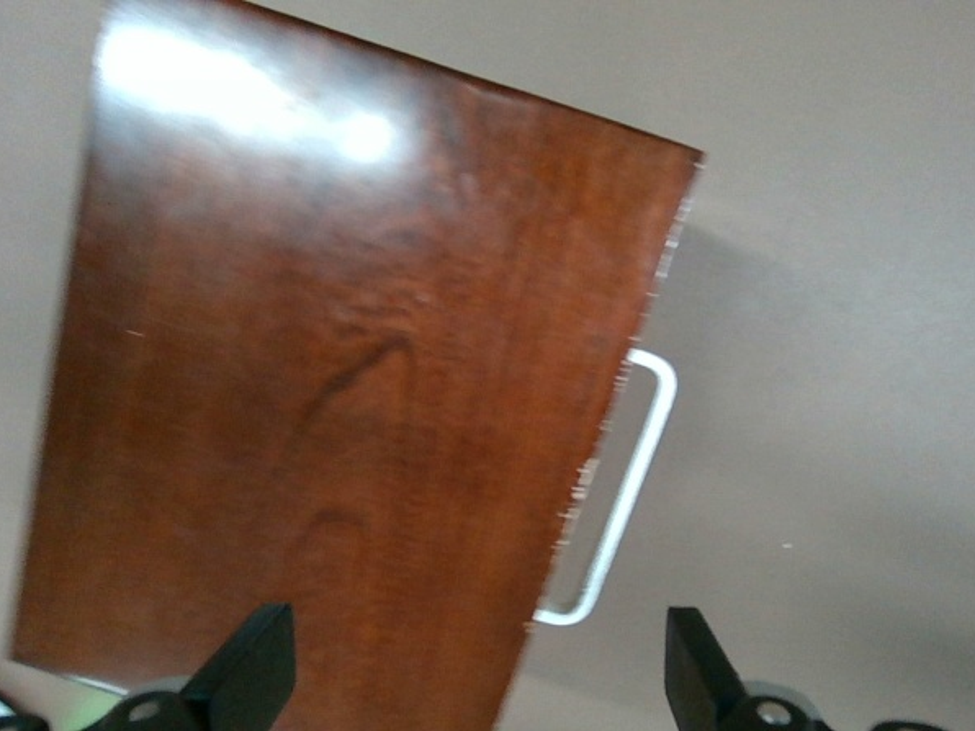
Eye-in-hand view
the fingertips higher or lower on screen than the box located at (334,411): lower
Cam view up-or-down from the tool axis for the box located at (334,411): up
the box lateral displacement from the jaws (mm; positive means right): -75
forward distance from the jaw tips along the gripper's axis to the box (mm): 133
